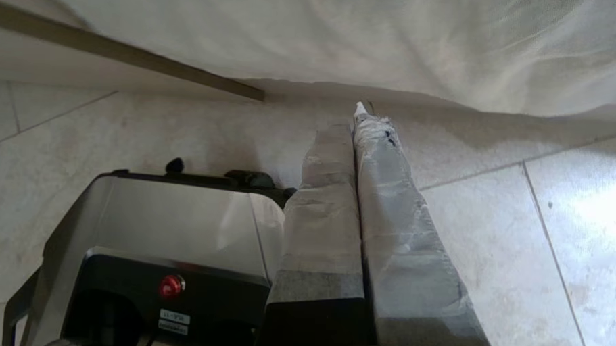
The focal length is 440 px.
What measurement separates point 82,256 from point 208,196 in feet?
0.671

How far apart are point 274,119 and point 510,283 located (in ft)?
1.464

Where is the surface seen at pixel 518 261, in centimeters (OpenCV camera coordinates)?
(30.1, 12.6, 62.3)

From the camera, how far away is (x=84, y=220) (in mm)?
564

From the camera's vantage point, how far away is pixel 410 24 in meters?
0.222

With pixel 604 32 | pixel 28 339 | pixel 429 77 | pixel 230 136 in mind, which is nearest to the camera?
pixel 604 32

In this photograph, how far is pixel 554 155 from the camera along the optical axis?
60.1 centimetres

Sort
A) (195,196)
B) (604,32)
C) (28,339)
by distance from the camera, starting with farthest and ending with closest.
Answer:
1. (28,339)
2. (195,196)
3. (604,32)

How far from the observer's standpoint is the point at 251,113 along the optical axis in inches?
29.91

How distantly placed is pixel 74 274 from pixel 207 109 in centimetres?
34.2

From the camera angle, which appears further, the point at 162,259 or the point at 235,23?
the point at 162,259

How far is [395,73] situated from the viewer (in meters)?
0.274

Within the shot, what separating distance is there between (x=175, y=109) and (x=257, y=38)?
0.561m

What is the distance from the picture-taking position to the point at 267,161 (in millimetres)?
755

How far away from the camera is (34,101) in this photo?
898mm

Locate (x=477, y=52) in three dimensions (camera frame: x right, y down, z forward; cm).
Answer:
(9.0, -6.4, 22.7)

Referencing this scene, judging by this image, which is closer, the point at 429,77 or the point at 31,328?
the point at 429,77

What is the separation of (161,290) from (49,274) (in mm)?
180

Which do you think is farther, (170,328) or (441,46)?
(170,328)

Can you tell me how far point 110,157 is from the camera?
33.71 inches

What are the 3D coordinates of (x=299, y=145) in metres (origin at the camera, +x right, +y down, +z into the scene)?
(-0.015, -0.046, 0.735)

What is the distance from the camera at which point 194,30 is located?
0.935 feet

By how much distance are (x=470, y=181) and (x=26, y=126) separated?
2.869ft
